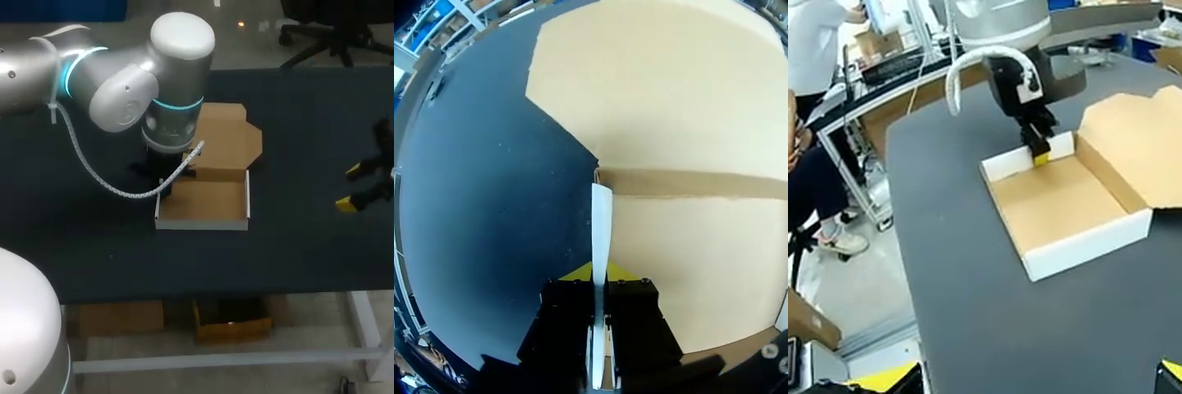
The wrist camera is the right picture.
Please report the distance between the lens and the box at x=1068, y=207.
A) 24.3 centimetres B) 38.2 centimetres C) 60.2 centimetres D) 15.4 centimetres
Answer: B)
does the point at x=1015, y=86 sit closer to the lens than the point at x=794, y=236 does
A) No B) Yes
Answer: B)
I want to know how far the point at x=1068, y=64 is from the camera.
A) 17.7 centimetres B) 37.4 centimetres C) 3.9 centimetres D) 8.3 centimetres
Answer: B)
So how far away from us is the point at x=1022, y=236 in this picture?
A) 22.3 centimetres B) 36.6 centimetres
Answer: B)
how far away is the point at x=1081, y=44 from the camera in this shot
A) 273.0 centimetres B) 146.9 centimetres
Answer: A)
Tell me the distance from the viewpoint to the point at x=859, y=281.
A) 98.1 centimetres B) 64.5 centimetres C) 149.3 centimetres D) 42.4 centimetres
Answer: C)
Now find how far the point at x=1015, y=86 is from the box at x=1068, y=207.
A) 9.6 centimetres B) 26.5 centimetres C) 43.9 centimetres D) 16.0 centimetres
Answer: D)
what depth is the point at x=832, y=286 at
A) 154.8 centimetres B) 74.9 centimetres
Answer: A)
